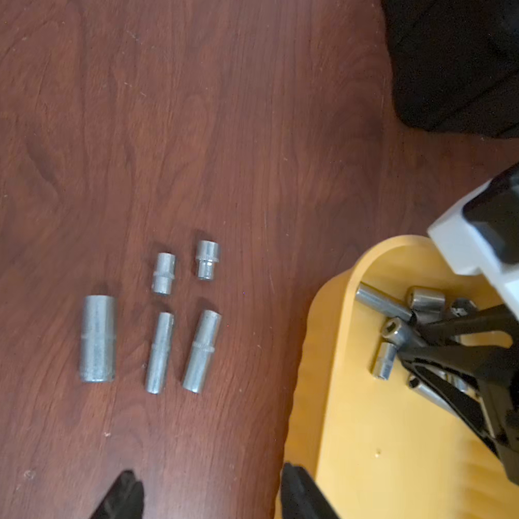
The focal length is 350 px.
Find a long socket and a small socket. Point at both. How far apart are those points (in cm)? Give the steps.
Long socket: at (200, 357), depth ≈ 21.6 cm
Small socket: at (166, 258), depth ≈ 22.1 cm
Offset in the image plane ≈ 6.2 cm
Depth offset = 22.1 - 21.6 = 0.5 cm
Straight-line distance = sqrt(offset in the image plane^2 + depth offset^2) = sqrt(6.2^2 + 0.5^2) = 6.2 cm
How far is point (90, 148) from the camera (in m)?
0.231
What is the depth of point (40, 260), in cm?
21.4
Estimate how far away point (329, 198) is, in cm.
27.1
